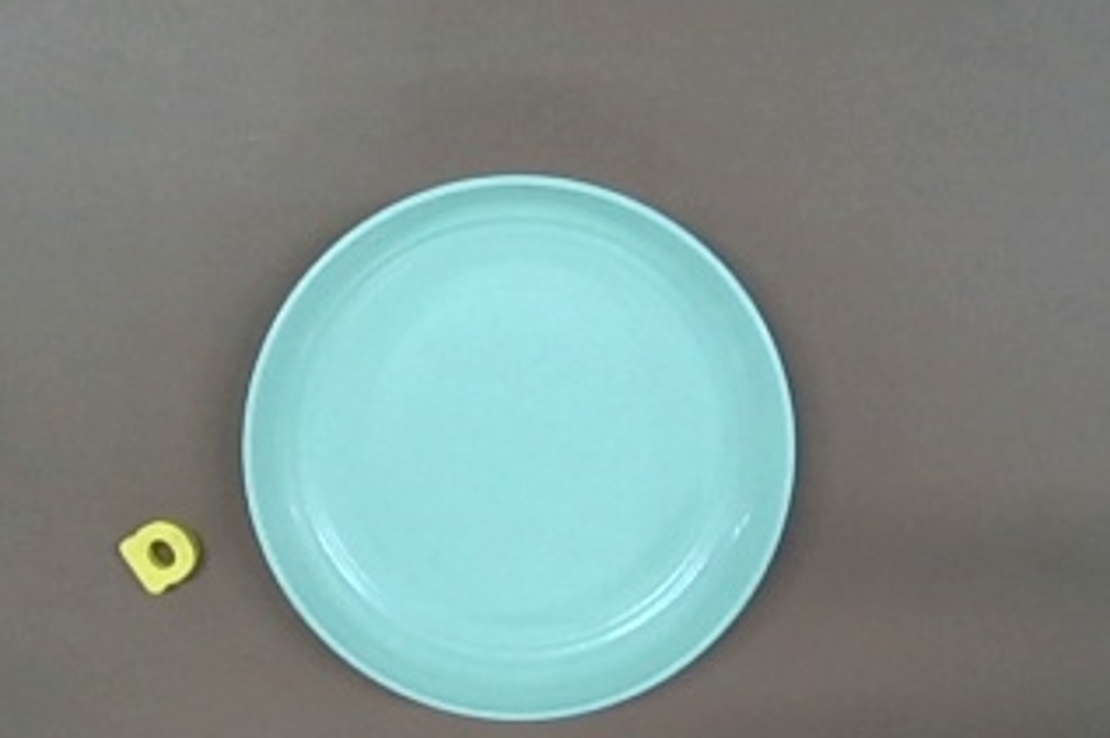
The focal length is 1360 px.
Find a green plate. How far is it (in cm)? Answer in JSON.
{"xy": [519, 445], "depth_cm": 50.8}
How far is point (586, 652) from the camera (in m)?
0.52
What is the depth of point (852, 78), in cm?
48.3
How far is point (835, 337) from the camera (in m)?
0.50
